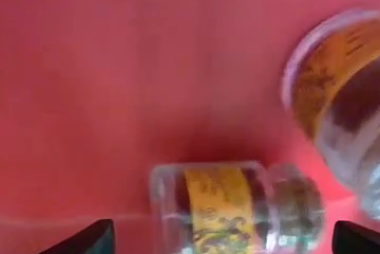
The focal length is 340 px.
left or right from the jaws to the pink tray at (16, 111) = left
Image up/down needed from the tool axis for the pink tray at (16, 111) = up
